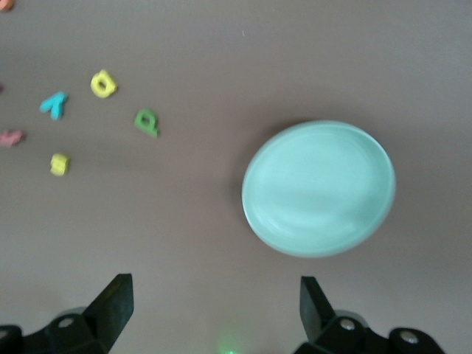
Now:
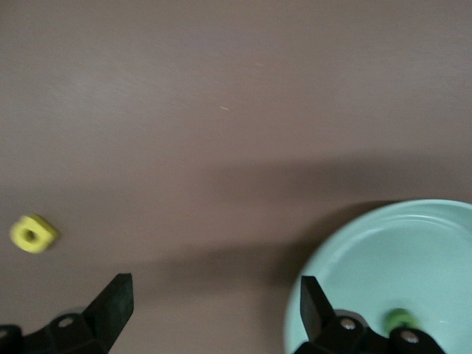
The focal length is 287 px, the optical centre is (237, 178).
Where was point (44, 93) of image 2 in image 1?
out of view
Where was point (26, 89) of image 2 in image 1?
out of view
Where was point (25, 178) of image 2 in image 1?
[102, 45]
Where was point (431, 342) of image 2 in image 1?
on the gripper
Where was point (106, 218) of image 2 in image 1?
[150, 86]
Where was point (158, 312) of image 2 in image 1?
[170, 153]
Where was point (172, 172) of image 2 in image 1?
[198, 67]
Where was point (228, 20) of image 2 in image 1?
out of view
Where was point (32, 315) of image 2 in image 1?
[92, 136]
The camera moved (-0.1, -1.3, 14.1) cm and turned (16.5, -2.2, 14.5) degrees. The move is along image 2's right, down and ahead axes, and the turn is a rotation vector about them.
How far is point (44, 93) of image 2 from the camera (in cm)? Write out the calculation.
Match in image 1: out of view, so can't triangulate
Estimated depth ≈ 20.9 cm
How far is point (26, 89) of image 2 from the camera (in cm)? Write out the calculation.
Match in image 1: out of view, so can't triangulate
Estimated depth ≈ 20.8 cm
